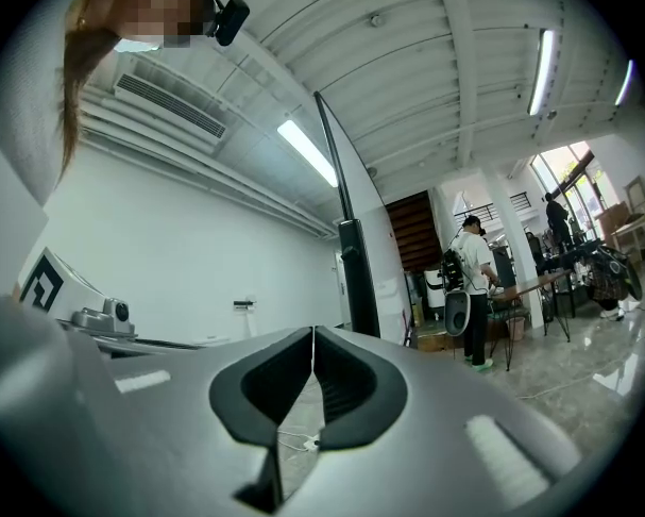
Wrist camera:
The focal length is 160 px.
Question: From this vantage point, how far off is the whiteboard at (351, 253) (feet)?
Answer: 0.7

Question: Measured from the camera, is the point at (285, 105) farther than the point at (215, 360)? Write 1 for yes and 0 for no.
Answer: 1

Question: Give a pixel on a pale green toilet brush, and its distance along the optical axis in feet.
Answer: Pale green toilet brush not found.

